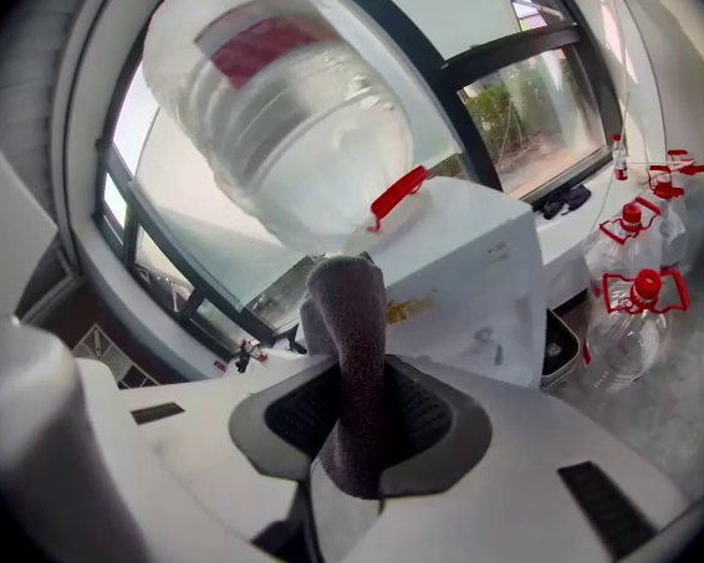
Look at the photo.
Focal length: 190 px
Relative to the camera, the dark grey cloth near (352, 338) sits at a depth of 9.5 centimeters.
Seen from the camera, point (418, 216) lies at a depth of 21.4 centimeters.
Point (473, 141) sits 46.9 centimeters from the camera.
